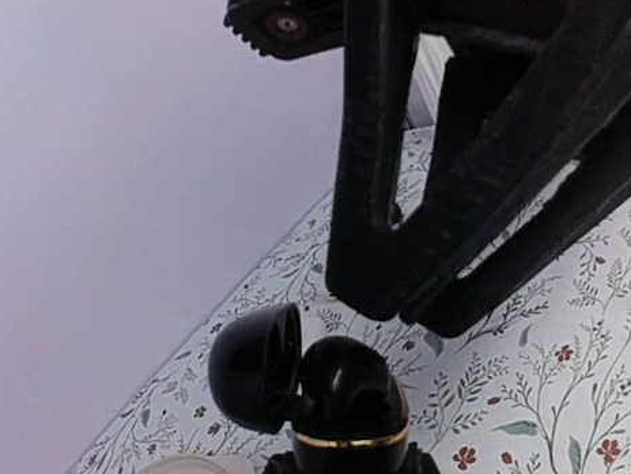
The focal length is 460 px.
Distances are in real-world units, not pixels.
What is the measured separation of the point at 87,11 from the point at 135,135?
0.594ft

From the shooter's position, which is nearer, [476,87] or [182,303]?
[476,87]

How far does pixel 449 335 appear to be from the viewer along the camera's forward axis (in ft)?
0.358

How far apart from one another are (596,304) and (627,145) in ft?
0.895

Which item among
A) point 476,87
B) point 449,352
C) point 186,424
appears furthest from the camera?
point 186,424

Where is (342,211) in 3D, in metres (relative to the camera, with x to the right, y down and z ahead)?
(0.005, -0.005, 0.086)

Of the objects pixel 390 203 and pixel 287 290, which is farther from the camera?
pixel 287 290

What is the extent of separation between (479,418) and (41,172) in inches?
20.53

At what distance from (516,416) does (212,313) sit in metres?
0.445

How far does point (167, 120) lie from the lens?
592 mm

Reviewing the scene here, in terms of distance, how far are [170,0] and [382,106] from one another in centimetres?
63.0

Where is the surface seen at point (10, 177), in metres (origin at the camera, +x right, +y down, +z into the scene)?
(-0.357, -0.068, 0.460)

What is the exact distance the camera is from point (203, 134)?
2.057 feet

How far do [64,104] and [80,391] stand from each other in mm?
352

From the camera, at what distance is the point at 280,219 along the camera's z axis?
2.346ft

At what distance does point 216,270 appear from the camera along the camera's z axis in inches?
25.31

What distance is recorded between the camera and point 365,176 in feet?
0.274

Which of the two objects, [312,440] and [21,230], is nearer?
[312,440]

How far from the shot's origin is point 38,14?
465 mm

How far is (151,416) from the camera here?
1.634 ft

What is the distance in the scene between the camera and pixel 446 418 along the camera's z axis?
30.8 cm

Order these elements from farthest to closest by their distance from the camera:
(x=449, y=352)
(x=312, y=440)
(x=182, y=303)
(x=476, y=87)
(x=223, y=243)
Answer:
(x=223, y=243) → (x=182, y=303) → (x=449, y=352) → (x=476, y=87) → (x=312, y=440)

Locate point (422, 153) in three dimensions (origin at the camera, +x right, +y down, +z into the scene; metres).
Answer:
(0.169, -0.134, 0.717)
